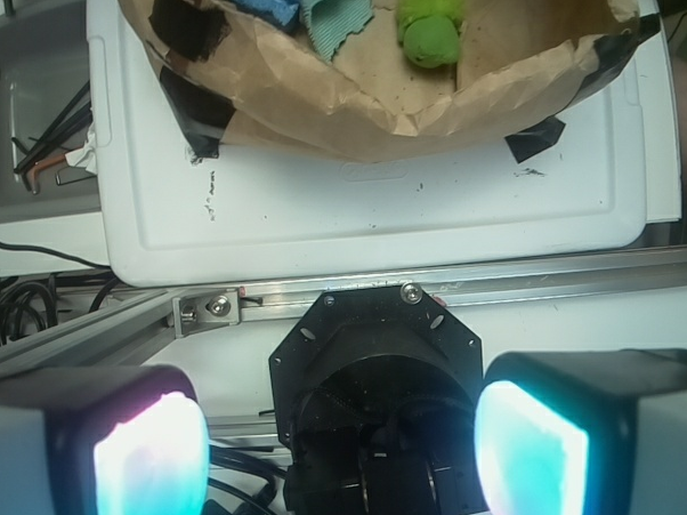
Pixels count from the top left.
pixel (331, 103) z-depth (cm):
14
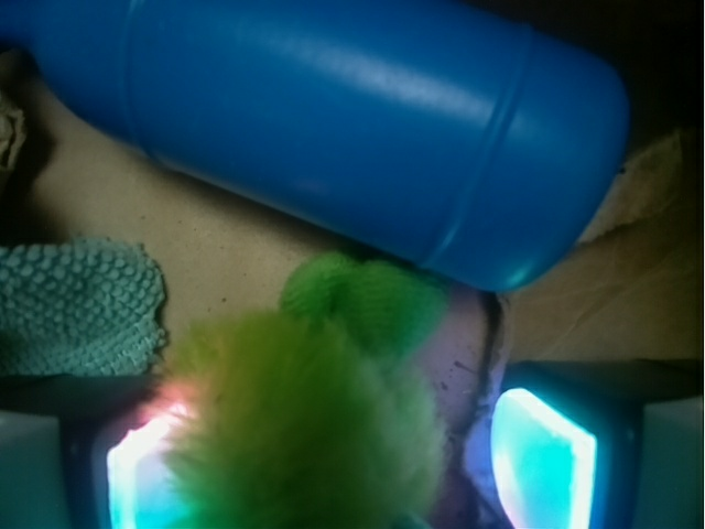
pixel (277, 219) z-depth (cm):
9
